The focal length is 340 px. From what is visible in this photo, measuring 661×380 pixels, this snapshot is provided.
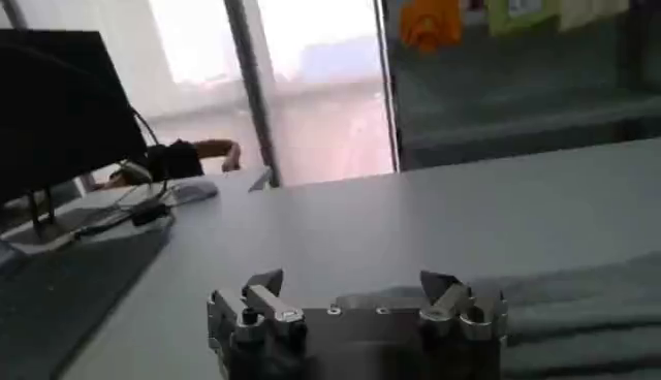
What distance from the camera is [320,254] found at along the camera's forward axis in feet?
1.448

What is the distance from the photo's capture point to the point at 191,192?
2.501 feet

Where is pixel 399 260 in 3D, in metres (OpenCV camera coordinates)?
(0.079, 0.077, 0.397)

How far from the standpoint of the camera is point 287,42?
65.73 inches

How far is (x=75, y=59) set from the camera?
0.796m

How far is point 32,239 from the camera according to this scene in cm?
70.3

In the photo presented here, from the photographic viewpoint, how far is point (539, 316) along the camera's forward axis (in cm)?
28.1

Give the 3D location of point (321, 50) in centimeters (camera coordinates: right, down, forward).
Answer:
(-4.8, -70.1, 165.2)

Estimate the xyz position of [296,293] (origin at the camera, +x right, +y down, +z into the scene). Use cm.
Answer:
(-3.8, 10.9, 37.2)

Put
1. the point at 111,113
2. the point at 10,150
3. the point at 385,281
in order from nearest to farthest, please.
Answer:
1. the point at 385,281
2. the point at 10,150
3. the point at 111,113

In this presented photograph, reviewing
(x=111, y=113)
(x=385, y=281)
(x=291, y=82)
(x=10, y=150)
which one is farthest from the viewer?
(x=291, y=82)

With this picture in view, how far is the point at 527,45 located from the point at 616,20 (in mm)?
318

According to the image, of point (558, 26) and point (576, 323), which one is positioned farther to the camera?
point (558, 26)

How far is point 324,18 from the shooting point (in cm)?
159.3

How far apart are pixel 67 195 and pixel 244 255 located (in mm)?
2192

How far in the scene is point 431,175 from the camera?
642mm

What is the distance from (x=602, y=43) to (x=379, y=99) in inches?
35.89

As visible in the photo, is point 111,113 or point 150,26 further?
point 150,26

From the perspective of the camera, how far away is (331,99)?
5.691 ft

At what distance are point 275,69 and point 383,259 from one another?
1542 millimetres

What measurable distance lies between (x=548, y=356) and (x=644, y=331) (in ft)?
0.247

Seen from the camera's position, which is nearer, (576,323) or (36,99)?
(576,323)

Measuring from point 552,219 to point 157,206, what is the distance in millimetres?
669
